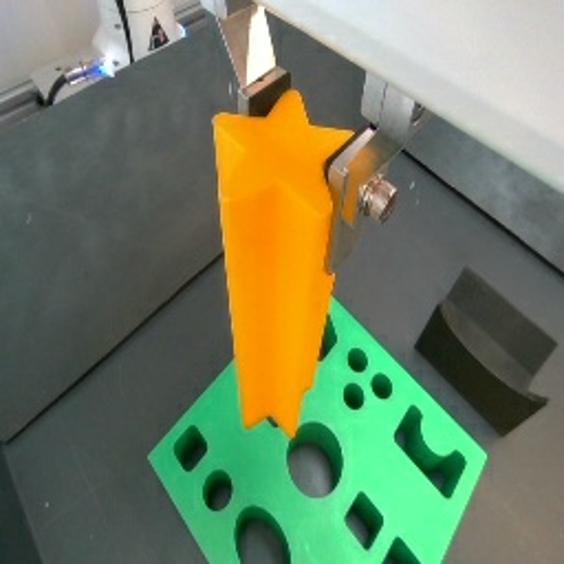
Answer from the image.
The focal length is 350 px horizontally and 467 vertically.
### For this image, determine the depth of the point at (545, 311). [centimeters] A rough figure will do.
Approximately 47 centimeters.

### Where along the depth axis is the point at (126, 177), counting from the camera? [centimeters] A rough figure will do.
Close to 42 centimeters.

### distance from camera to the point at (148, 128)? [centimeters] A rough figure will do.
That's 43 centimeters.

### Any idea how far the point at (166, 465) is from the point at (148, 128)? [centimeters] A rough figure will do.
30 centimeters or so.

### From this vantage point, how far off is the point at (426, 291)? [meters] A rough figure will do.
The depth is 0.48 meters.

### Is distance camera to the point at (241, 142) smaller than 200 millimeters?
yes

